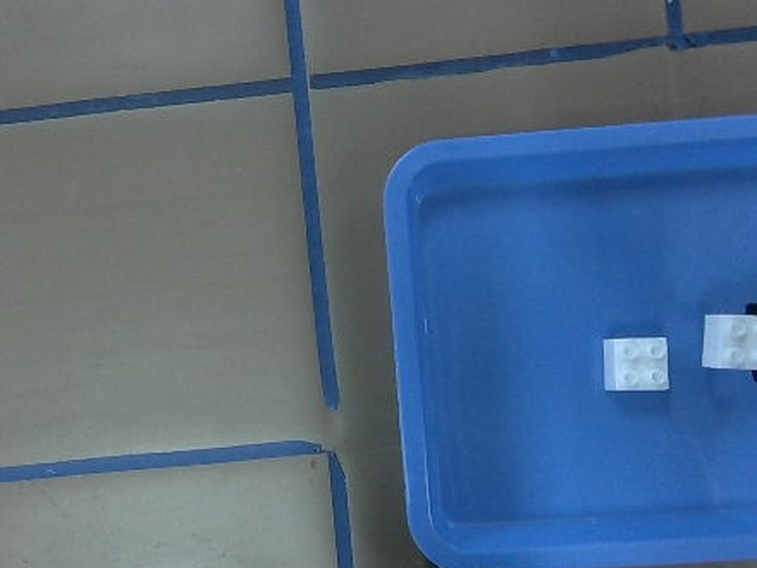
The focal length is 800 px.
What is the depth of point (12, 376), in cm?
53.0
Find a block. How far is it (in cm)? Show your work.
Position in the image: (637, 362)
Endpoints: (604, 364), (666, 364)
Size in the image = 666 − 604 = 62 px
Physical size ≈ 3.7 cm
Distance = focal length × physical size ÷ size in the image = 800 × 3.7 ÷ 62 = 47.7 cm
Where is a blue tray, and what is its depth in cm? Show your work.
Position in the image: (541, 245)
Endpoints: (602, 128), (633, 564)
Size in the image = √((633 − 602)² + (564 − 128)²) = 437 px
Physical size ≈ 26.3 cm
Distance = focal length × physical size ÷ size in the image = 800 × 26.3 ÷ 437 = 48.1 cm
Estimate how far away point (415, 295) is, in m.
0.515
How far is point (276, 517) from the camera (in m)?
0.515
